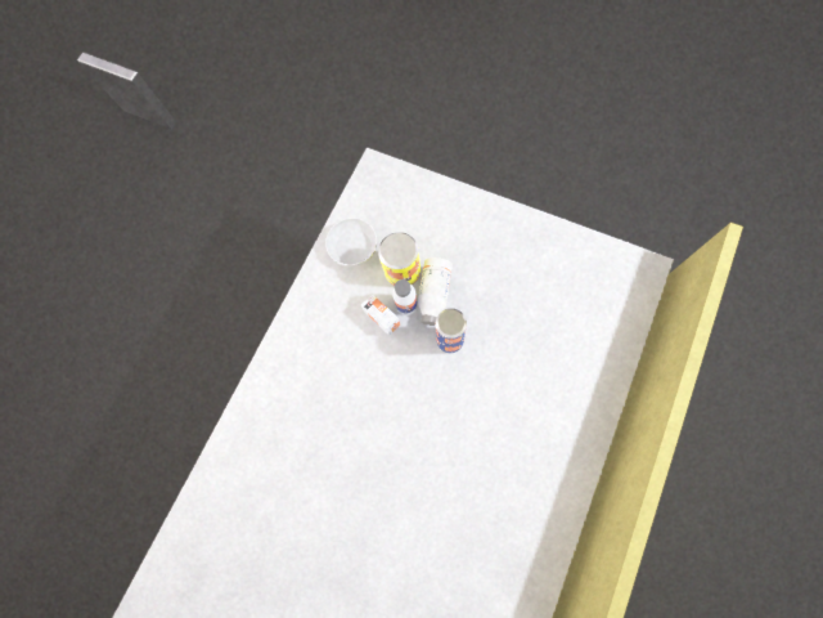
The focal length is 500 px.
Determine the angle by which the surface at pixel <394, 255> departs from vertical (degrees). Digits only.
90
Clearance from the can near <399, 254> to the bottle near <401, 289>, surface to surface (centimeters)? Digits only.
1.6
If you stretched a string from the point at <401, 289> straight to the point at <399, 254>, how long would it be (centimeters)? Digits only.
6.8
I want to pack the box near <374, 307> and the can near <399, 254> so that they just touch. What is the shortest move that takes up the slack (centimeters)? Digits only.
4.7
